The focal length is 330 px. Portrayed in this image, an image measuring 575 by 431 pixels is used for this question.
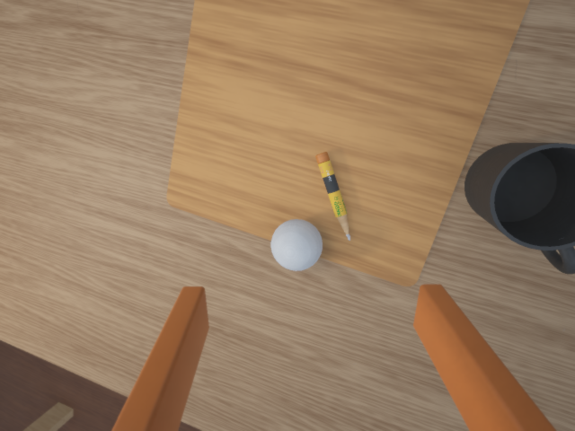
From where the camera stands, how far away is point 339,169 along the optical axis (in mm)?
361

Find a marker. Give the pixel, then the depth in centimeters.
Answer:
(333, 190), 35.4 centimeters

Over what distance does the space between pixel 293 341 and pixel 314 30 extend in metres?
0.364

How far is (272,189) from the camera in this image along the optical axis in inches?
15.24

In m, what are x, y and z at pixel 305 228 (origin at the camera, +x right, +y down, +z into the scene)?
(0.019, 0.014, 0.344)

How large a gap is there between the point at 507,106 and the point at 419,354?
0.916 ft

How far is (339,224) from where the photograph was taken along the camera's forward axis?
1.227 feet

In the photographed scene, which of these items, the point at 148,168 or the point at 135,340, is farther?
the point at 135,340

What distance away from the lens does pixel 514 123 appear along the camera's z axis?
0.309 meters

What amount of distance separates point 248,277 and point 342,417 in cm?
22.2

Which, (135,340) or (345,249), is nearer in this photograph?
(345,249)

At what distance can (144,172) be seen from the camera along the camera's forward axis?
0.433 m

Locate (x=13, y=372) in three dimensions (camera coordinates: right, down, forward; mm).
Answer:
(-1466, 840, 1761)

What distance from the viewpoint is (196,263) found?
1.447ft

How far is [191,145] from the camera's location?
40.3cm

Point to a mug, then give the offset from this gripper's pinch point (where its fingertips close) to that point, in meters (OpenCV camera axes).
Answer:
(528,197), offset (0.222, -0.051, 0.193)

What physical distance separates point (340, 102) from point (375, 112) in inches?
1.53

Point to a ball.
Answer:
(296, 244)

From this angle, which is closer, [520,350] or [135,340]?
[520,350]

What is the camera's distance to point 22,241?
20.57 inches
